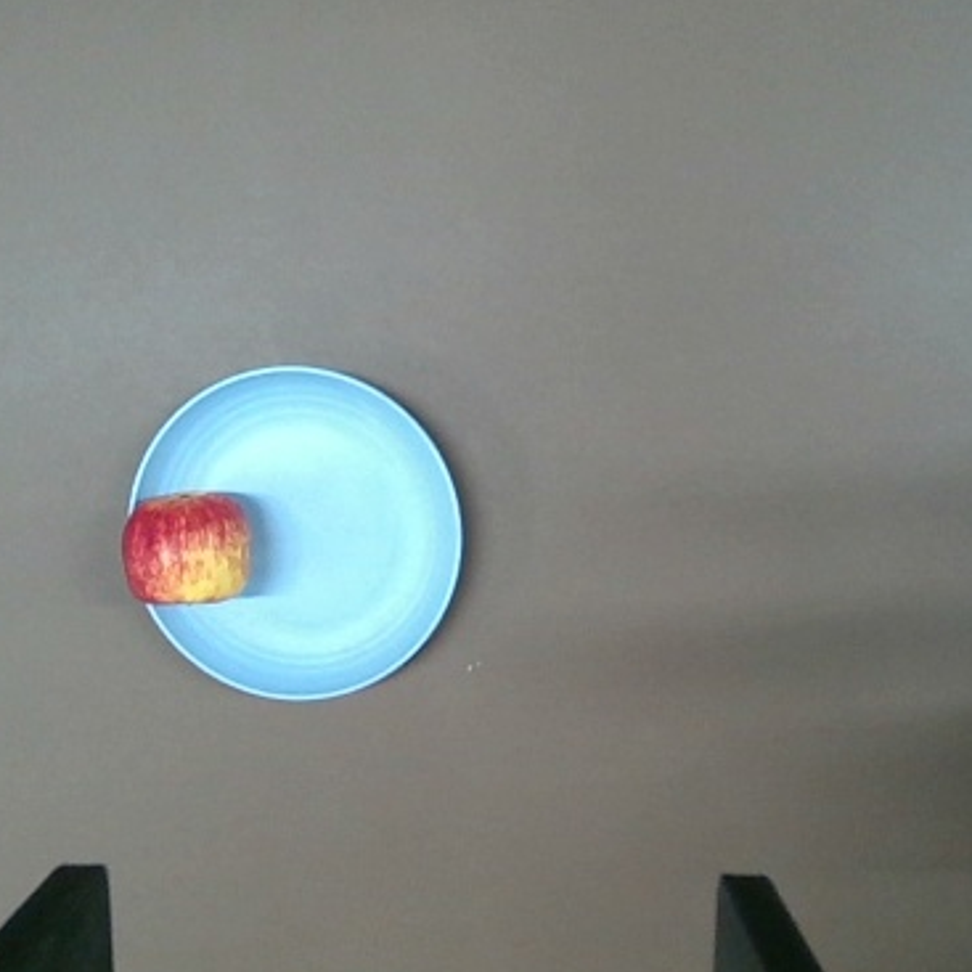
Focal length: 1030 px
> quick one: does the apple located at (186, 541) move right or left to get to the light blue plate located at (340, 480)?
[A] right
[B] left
[A]
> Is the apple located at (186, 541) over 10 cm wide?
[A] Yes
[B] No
[B]
